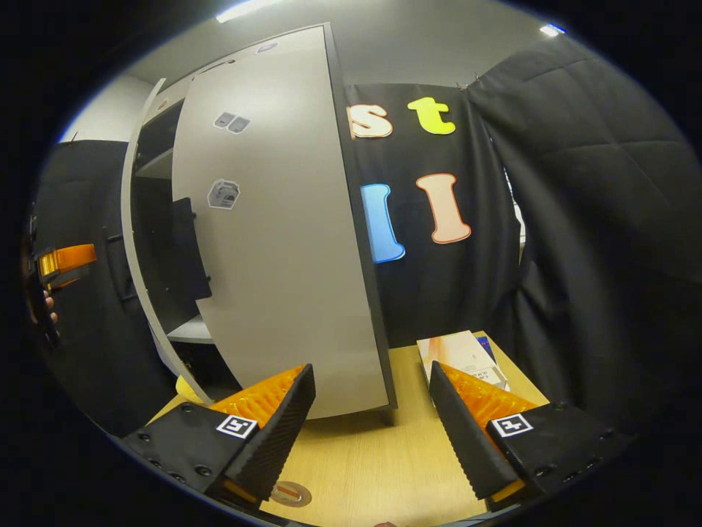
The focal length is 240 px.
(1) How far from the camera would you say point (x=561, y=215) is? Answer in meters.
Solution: It's 0.490 meters away.
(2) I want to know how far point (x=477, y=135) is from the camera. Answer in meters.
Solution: It's 0.772 meters away.
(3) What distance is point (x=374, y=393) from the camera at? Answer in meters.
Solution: 0.355 meters from the camera.
